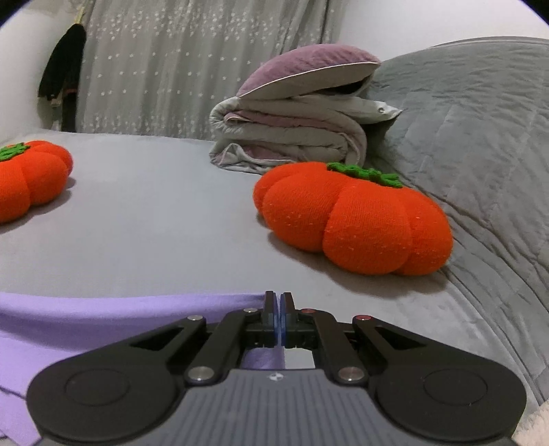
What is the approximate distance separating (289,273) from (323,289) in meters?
0.052

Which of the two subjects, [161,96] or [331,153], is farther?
[161,96]

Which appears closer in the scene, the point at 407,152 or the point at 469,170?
the point at 469,170

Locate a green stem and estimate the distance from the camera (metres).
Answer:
(366, 173), 0.403 metres

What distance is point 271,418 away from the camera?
42 mm

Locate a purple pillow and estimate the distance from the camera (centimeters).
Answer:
(308, 68), 58.0 centimeters

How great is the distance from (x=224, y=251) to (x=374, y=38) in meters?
1.640

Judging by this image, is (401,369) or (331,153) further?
(331,153)

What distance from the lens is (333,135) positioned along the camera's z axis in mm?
754

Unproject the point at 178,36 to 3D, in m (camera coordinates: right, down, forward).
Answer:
(-0.828, -1.734, 1.584)

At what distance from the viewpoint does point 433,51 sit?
0.601 metres

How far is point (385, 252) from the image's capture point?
0.319m

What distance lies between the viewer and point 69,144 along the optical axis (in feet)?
2.694

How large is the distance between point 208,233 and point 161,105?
2.045 metres

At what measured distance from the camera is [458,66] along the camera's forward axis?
48.6 centimetres

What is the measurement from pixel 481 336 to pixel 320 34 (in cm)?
246.6

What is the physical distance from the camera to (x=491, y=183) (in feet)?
1.234

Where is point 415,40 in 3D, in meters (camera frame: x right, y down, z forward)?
(0.642, -0.899, 0.769)

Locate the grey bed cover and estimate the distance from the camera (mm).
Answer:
(154,212), 436 mm

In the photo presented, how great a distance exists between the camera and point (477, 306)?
30.4 cm
